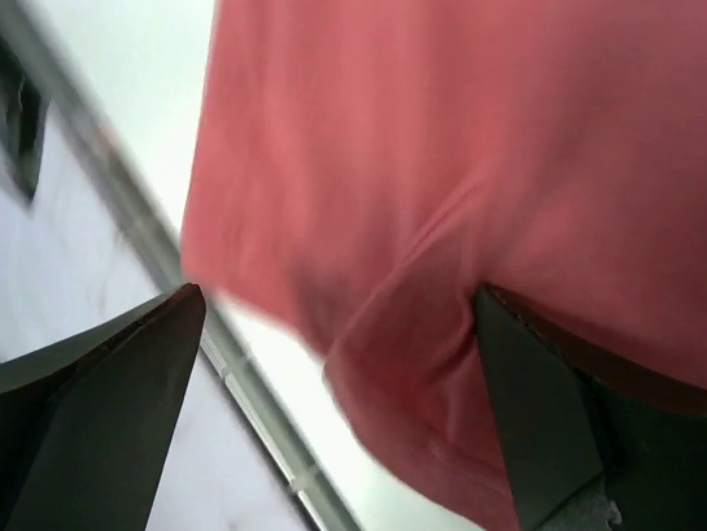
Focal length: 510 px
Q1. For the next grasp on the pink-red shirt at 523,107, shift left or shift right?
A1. right

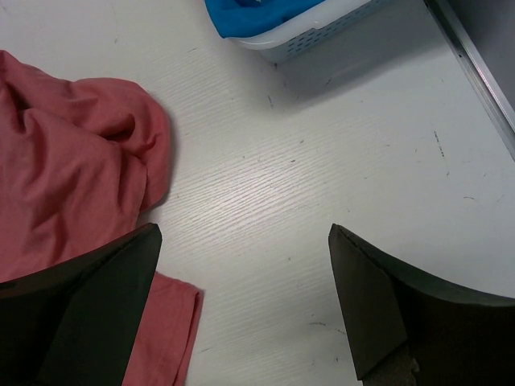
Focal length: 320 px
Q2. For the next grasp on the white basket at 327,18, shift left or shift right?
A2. right

